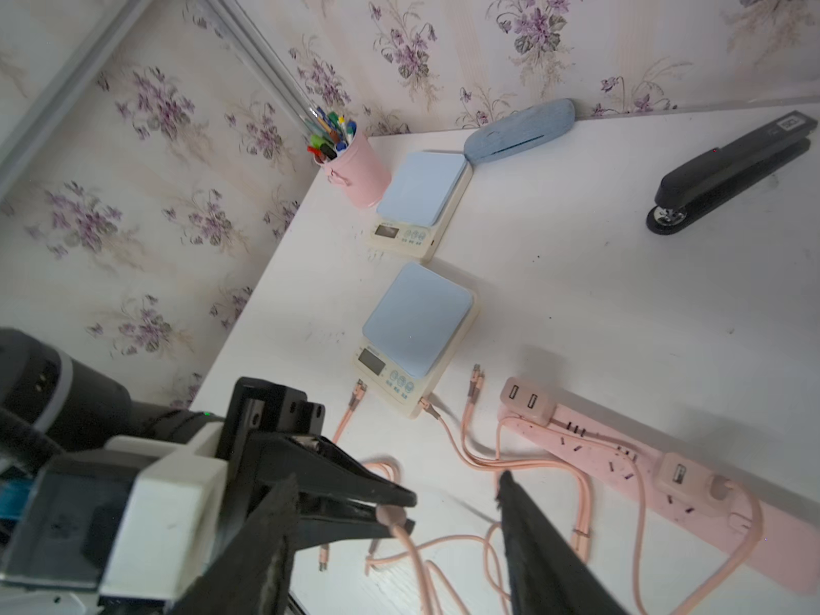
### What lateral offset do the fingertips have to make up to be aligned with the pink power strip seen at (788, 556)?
Right 11.3 in.

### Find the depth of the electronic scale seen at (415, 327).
17.9 in.

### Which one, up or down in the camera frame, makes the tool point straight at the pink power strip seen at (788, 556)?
Down.

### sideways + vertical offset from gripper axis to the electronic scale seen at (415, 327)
Right 1.0 in / down 5.5 in.

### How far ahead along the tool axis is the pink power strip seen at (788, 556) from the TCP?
3.5 in.

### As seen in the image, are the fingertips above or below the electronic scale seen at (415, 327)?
Below.

